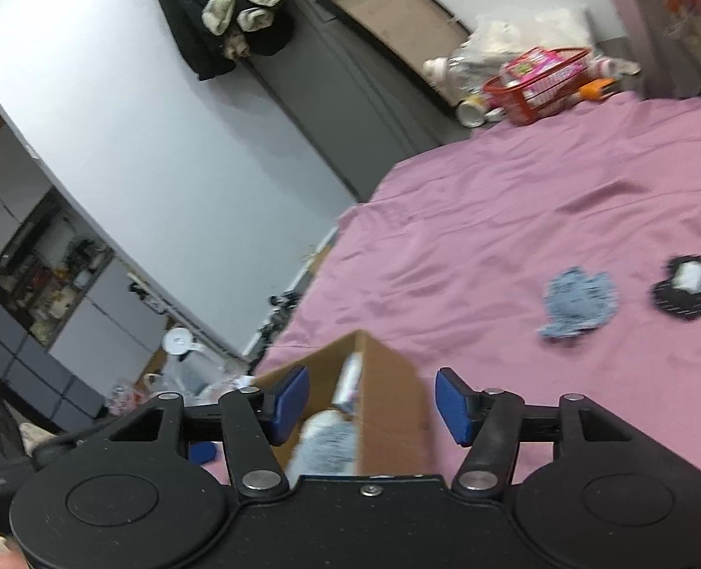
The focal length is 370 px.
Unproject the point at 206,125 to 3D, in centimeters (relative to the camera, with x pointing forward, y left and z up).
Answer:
(128.3, 57.4, 62.0)

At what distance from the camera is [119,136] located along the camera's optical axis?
107.4cm

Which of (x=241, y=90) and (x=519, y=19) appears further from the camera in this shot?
(x=241, y=90)

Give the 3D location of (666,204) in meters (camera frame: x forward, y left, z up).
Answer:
(0.231, -0.276, 0.072)

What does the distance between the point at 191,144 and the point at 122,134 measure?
0.926 feet

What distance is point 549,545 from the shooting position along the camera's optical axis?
0.04 meters

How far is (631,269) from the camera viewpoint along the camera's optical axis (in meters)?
0.23

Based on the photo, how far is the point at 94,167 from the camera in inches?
40.53

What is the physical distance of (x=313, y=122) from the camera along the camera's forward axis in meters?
1.47

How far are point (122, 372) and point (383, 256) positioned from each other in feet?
7.55

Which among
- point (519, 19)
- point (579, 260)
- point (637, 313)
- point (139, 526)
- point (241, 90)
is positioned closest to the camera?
point (139, 526)

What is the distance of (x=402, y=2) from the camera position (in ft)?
2.44

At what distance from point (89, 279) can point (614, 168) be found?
256.6 centimetres

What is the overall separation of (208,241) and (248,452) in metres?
1.38

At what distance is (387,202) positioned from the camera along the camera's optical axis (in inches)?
22.20

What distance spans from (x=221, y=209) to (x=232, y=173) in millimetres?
155

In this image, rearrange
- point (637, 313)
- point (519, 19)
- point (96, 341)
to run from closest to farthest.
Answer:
point (637, 313)
point (519, 19)
point (96, 341)

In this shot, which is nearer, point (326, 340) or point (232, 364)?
point (326, 340)

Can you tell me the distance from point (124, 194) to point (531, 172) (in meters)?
1.26

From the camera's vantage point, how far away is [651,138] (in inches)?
11.23

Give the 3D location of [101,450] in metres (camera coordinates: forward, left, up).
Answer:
(0.056, 0.050, -0.033)

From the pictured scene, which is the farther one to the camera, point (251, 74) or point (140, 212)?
point (251, 74)

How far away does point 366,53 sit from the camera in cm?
66.6
